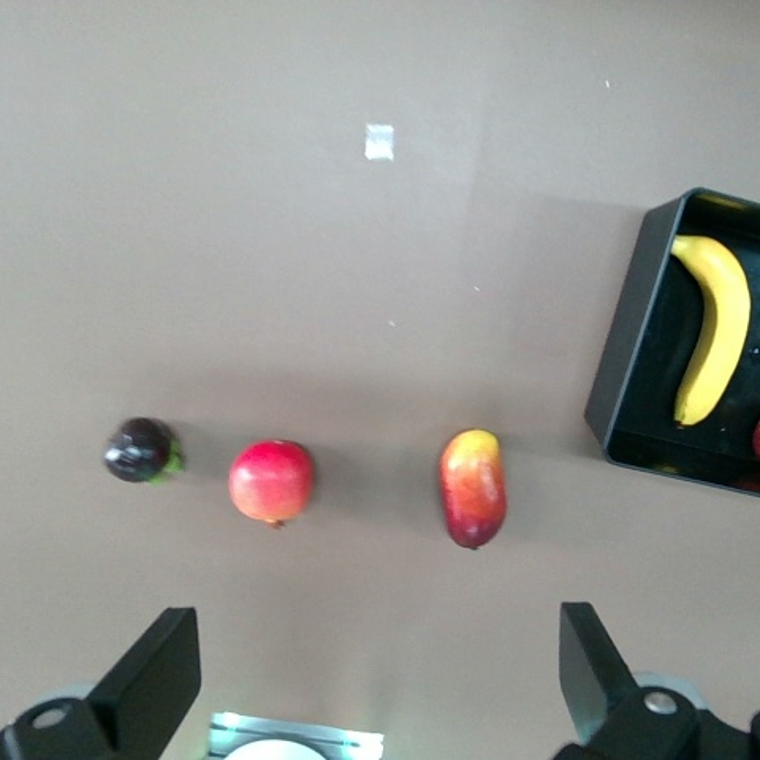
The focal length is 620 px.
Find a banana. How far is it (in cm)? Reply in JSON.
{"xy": [710, 262], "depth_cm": 55.6}
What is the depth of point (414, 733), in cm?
72.3
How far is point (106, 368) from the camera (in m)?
0.607
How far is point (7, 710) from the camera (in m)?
0.705
